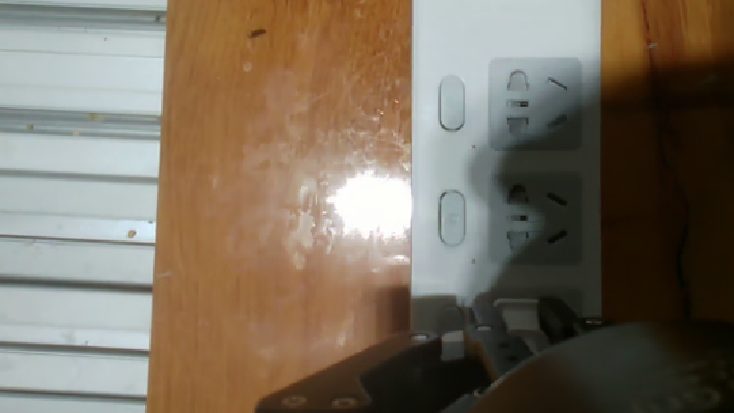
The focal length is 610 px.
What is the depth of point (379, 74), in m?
0.258
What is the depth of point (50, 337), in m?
0.262
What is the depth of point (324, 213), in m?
0.257
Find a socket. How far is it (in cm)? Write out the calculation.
Pixel: (535, 84)
Edges: (490, 104), (582, 104)
Size in pixels = 582 - 490 = 92 px
Real size ~ 3.4 cm
Distance from the camera = focal length * real size / size in pixels = 610 * 3.4 / 92 = 22.5 cm
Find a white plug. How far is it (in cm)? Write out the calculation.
Pixel: (505, 3)
Edges: (414, 140), (599, 140)
Size in pixels = 599 - 414 = 185 px
Real size ~ 6.8 cm
Distance from the camera = focal length * real size / size in pixels = 610 * 6.8 / 185 = 22.4 cm
